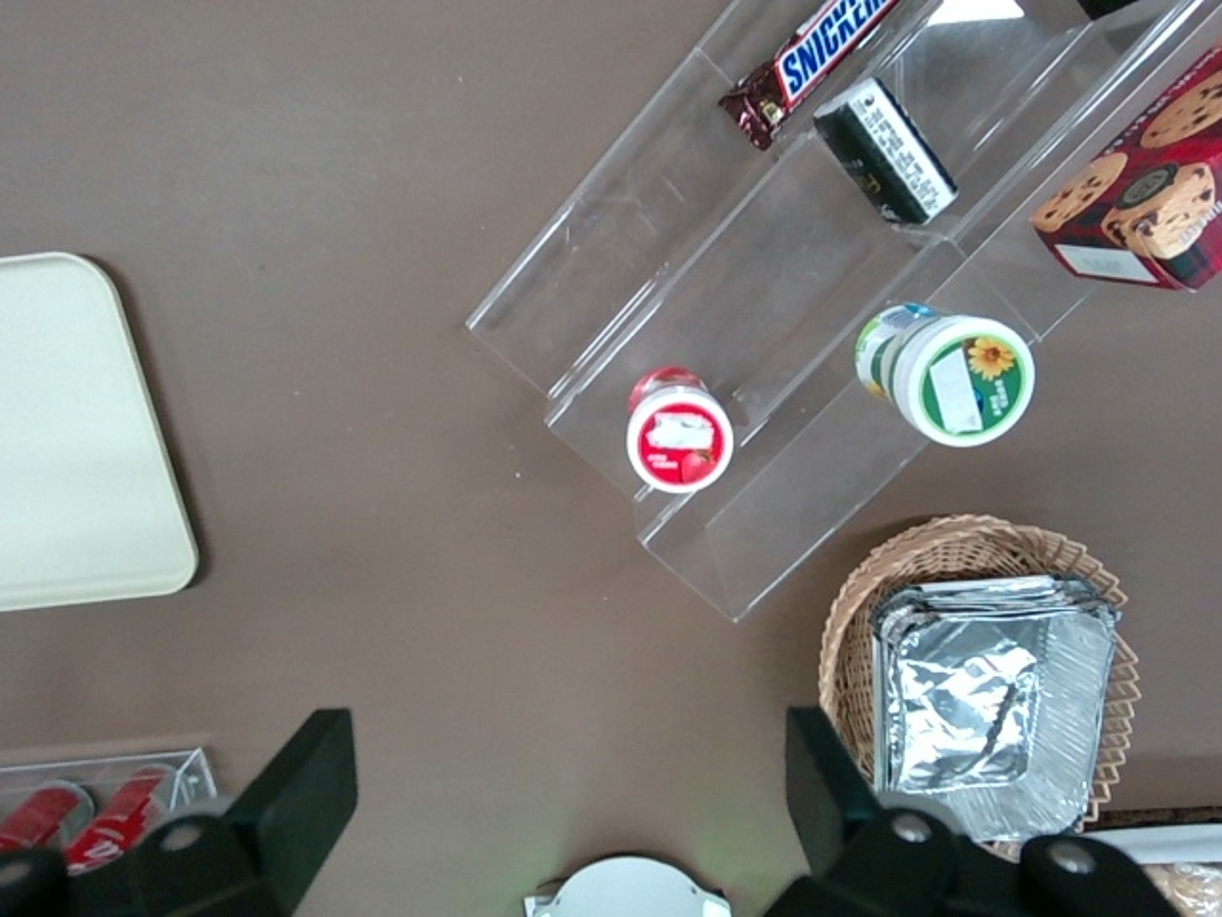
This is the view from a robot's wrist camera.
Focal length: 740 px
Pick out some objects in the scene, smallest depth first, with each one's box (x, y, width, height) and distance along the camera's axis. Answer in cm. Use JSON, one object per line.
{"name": "red cookie box", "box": [1031, 44, 191, 246], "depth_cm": 29.0}
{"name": "green white round container", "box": [855, 304, 180, 143], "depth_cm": 30.6}
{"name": "chocolate bar", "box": [815, 78, 142, 147], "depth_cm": 35.9}
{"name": "red white round container", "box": [626, 367, 107, 128], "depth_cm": 37.8}
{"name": "chocolate bar", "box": [720, 0, 179, 149], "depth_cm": 44.7}
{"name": "clear plastic bin", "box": [468, 0, 473, 394], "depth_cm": 50.0}
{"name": "clear acrylic shelf", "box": [468, 0, 754, 619], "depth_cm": 51.3}
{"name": "wicker basket", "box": [819, 516, 321, 307], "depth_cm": 54.5}
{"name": "white tray", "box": [0, 252, 197, 359], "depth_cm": 57.2}
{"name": "red soda can", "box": [0, 781, 94, 71], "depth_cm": 61.5}
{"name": "clear acrylic shelf", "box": [0, 747, 218, 69], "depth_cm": 64.0}

